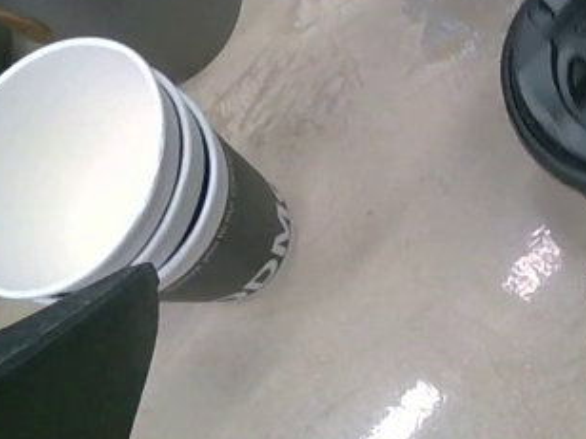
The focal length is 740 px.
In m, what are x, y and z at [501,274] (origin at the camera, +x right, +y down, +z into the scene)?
(0.096, 0.026, 0.335)

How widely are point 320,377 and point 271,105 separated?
0.473 ft

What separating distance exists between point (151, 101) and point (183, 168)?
0.082ft

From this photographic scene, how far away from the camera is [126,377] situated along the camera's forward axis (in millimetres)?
139

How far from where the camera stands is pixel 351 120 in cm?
38.2

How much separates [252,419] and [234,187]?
5.03 inches

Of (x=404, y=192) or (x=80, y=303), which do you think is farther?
(x=404, y=192)

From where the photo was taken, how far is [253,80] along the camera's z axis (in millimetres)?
409

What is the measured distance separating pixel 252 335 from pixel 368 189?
0.092m

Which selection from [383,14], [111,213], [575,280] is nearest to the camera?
[111,213]

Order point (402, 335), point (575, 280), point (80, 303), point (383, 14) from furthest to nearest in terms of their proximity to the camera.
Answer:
point (383, 14) > point (402, 335) > point (575, 280) > point (80, 303)

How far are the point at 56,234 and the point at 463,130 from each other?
0.194m

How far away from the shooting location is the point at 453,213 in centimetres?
35.0

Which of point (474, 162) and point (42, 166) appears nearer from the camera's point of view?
point (42, 166)

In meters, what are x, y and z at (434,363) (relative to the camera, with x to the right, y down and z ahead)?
(0.065, 0.066, 0.339)

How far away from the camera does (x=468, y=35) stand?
0.366 meters

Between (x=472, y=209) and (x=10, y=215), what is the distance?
19.6 centimetres

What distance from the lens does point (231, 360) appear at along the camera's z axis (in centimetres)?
38.0

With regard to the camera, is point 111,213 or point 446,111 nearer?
point 111,213

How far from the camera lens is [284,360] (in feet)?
1.209

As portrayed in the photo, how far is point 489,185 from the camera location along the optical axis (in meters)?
0.346

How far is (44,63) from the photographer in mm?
276

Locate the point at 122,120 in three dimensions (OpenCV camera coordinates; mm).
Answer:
(-56, -34, 261)
